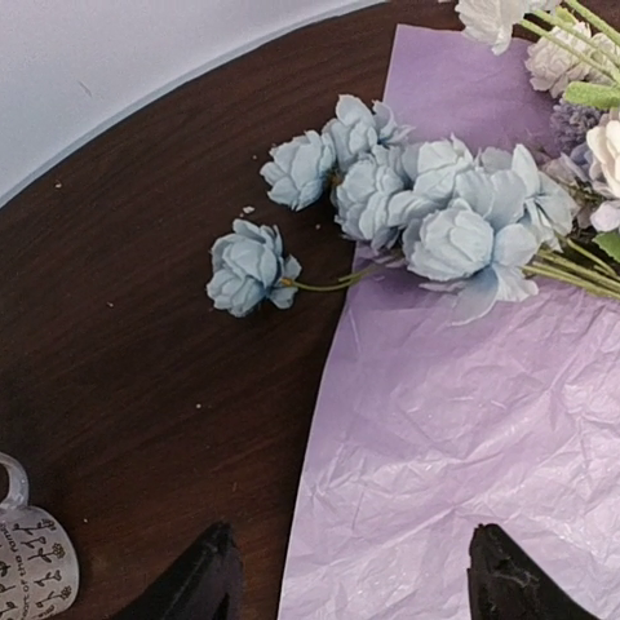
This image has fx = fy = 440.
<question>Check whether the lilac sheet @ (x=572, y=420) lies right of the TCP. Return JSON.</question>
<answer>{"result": true}</answer>
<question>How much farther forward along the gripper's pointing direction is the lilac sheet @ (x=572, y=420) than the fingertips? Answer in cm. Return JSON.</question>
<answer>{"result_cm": 13}</answer>
